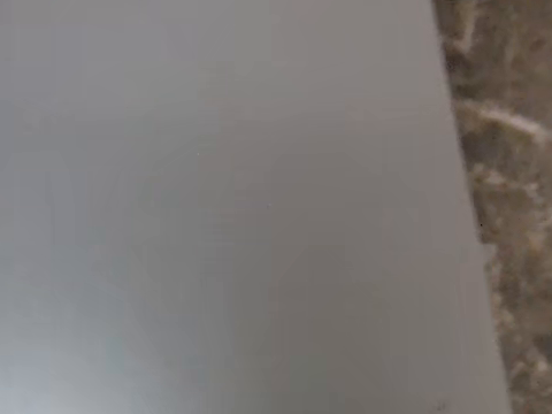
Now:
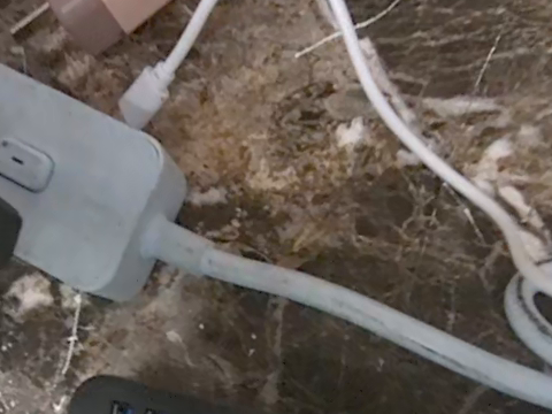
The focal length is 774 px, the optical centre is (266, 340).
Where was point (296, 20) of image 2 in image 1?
out of view
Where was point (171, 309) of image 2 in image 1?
out of view
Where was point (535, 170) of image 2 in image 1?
out of view
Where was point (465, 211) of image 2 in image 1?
out of view
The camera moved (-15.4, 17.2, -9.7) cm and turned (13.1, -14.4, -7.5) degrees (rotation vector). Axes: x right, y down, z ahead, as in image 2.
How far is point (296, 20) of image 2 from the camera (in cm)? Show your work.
Match in image 1: out of view, so can't triangulate
Estimated depth ≈ 23.3 cm
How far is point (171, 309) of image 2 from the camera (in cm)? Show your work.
Match in image 1: out of view, so can't triangulate
Estimated depth ≈ 23.3 cm
